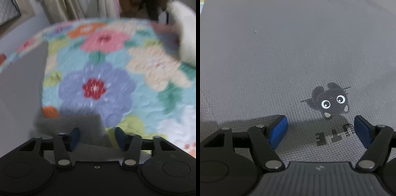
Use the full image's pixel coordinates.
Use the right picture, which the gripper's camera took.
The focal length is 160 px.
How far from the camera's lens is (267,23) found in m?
0.208

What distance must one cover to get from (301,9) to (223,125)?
0.206m

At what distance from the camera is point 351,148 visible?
151 mm

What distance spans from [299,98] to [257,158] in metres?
0.102

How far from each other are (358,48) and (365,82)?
0.188 feet

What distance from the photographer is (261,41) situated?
0.633 feet

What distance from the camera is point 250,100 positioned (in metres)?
0.160

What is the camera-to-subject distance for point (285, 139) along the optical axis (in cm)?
14.9

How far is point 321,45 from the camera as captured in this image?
0.202m

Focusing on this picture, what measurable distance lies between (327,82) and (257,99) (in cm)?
8.0

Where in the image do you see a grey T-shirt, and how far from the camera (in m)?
(308, 35), 0.207 m

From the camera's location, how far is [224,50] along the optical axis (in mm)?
181

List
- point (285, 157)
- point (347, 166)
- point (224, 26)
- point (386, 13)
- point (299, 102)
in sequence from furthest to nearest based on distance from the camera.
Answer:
1. point (386, 13)
2. point (224, 26)
3. point (299, 102)
4. point (285, 157)
5. point (347, 166)

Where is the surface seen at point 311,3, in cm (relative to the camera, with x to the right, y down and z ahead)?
(1.9, -16.4, 24.2)

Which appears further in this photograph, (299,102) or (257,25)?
(257,25)

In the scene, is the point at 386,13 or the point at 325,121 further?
the point at 386,13

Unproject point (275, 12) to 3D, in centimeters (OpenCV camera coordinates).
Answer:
(-3.7, -13.0, 21.9)

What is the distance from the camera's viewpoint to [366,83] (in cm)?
18.6
